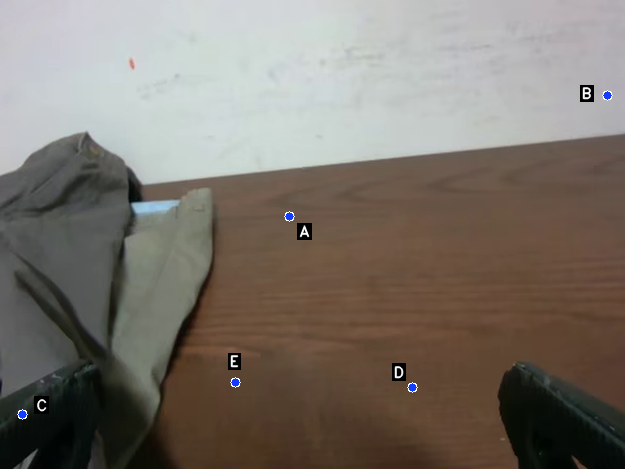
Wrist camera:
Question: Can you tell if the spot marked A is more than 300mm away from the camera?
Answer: yep

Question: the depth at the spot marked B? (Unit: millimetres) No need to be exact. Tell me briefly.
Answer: It's about 586mm away.

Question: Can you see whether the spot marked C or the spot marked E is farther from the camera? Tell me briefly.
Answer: The farther one is the spot marked E.

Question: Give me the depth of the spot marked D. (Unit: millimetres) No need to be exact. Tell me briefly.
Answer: About 286mm.

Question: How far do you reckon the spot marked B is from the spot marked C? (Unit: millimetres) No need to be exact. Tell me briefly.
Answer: Just about 725mm.

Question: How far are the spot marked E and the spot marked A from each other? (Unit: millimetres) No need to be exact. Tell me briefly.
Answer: ~235mm

